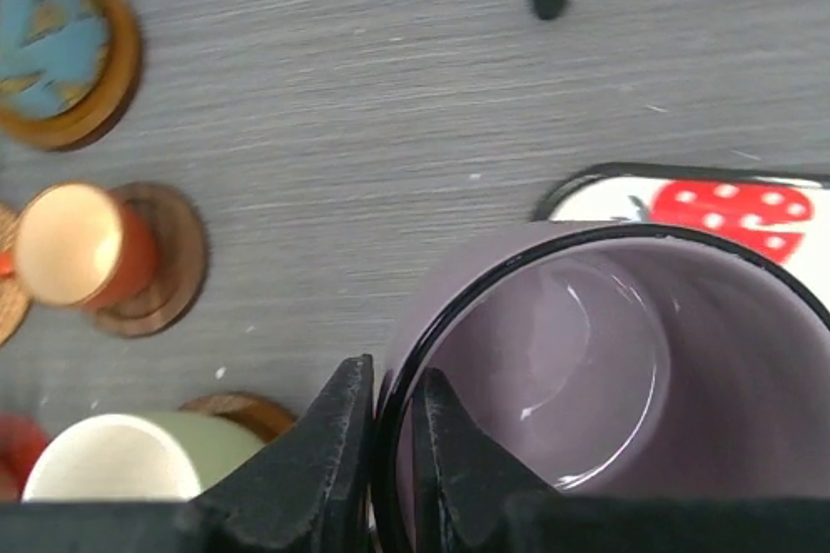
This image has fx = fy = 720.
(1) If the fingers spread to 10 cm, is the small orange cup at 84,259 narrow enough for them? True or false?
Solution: True.
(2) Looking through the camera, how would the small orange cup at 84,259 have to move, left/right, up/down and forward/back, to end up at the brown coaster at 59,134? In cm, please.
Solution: Left 4.8 cm, up 7.8 cm, forward 7.4 cm.
